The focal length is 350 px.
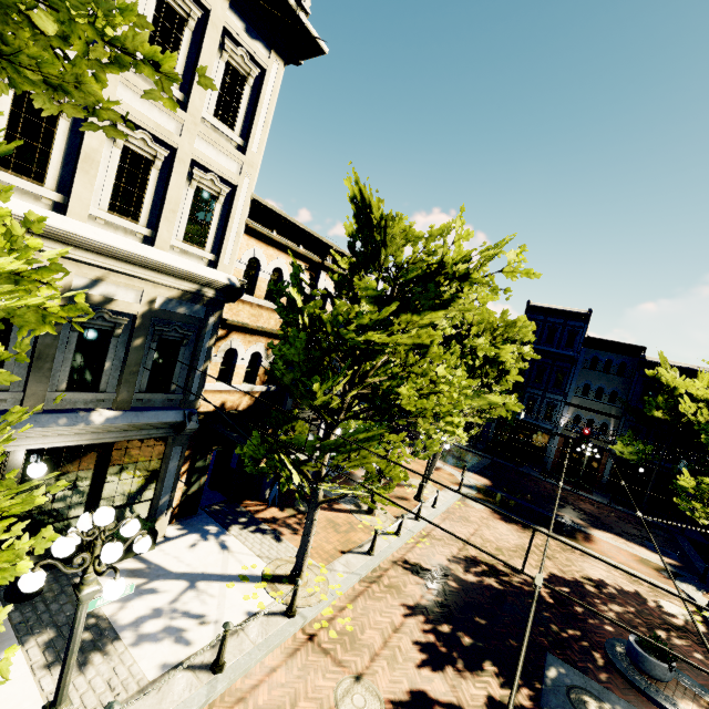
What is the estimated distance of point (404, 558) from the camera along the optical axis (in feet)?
40.1

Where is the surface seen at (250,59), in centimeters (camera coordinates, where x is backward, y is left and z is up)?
(-880, 257, 733)

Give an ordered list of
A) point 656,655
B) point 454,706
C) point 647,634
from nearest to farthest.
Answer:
point 454,706
point 656,655
point 647,634

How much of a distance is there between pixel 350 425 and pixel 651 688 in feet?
35.1

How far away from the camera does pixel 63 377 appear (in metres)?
7.23

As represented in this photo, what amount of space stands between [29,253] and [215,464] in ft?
38.6

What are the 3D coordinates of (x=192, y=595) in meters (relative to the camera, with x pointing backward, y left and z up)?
(-8.22, 3.76, -5.59)

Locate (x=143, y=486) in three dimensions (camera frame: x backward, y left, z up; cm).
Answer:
(-922, 549, -344)

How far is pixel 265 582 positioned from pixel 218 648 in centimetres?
248

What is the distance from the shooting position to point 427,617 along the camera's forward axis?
973 cm

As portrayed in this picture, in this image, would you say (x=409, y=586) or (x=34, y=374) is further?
(x=409, y=586)

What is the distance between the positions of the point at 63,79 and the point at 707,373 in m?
34.0

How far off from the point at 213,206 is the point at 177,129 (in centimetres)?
172

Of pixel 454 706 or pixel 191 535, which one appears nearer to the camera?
pixel 454 706

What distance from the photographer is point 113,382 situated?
805 centimetres

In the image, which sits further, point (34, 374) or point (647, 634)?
point (647, 634)

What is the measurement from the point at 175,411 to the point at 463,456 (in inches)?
956

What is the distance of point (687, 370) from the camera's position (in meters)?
26.8

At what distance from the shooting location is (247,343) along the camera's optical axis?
36.7 feet

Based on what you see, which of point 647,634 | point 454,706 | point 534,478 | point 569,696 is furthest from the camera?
point 534,478

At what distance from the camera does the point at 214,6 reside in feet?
25.1

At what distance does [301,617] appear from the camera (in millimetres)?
8414

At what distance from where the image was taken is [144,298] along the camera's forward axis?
7961mm
